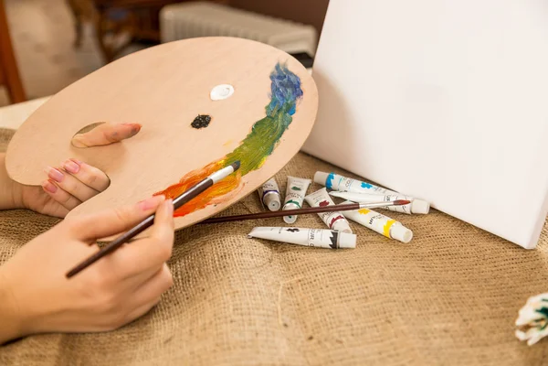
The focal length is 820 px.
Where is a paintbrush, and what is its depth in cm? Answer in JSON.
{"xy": [306, 210], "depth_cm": 90.2}
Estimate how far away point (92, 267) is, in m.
0.74
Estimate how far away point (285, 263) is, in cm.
85.6
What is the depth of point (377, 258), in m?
0.86
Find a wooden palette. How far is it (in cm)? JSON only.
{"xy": [171, 117], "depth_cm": 96.2}
